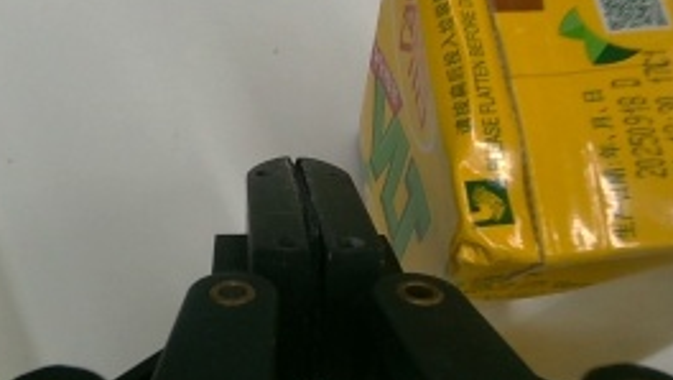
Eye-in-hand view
Operator: At what distance from the camera does point column 332, row 337 appear (cm)? Just the number.
Robot: 8.1
Operator: Point column 177, row 62 is less than 10 cm from camera, true?
Robot: nope
Operator: Please tell me the depth of point column 409, row 358 as seen from the camera. Answer in cm. Just the number.
Robot: 6.4
Operator: Please determine whether point column 182, row 190 is closer to the camera than point column 577, row 248.
Robot: nope
Operator: Give the depth of point column 452, row 44 relative to the camera. Answer in cm. Just the number.
Robot: 8.8
Operator: At what distance from the camera does point column 207, row 47 appear (cm)? Just the number.
Robot: 20.6
Operator: In three-dimensional space, how far apart are point column 207, row 47 and point column 577, row 248 (cm)? Just the number.
Robot: 16.1
Operator: How far apart, point to point, are point column 452, row 44 and point column 409, row 358 (cm)? Just the number.
Robot: 4.9
